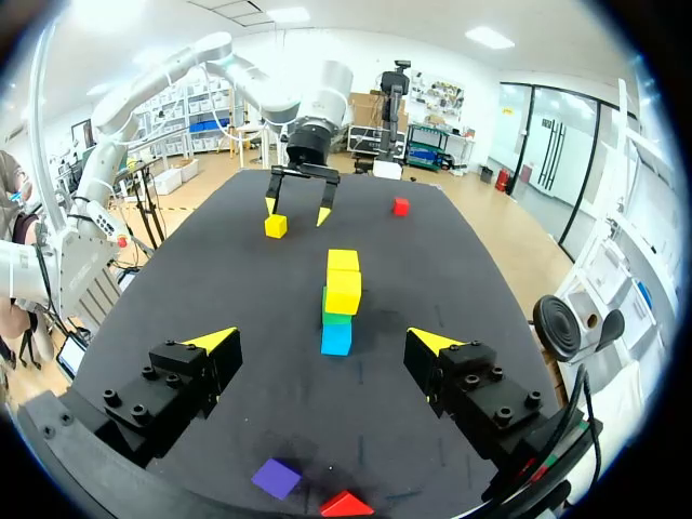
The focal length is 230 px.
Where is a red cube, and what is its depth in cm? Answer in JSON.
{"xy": [400, 202], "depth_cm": 49.5}
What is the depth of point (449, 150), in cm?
373.8
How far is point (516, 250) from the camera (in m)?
1.826
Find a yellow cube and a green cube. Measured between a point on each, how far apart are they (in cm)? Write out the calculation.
Yellow cube: at (344, 287), depth ≈ 20.2 cm
Green cube: at (328, 318), depth ≈ 23.4 cm
Gap in the image plane ≈ 4.1 cm
Depth gap = 23.4 − 20.2 = 3.2 cm
Straight-line distance = √(gap in the image plane² + depth gap²) = √(4.1² + 3.2²) = 5.2 cm
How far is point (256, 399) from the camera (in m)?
0.186
